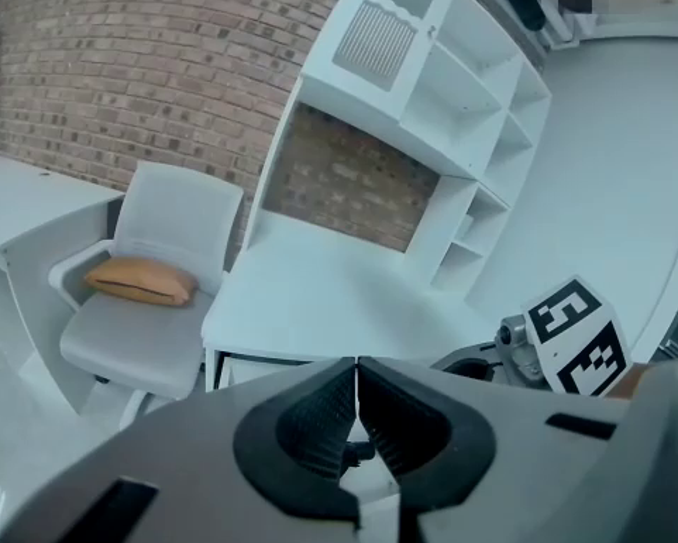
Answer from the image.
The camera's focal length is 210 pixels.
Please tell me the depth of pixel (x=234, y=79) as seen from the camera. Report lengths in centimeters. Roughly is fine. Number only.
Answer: 58
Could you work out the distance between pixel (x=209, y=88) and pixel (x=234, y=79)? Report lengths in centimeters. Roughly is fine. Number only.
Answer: 10
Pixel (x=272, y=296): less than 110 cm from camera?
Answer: yes
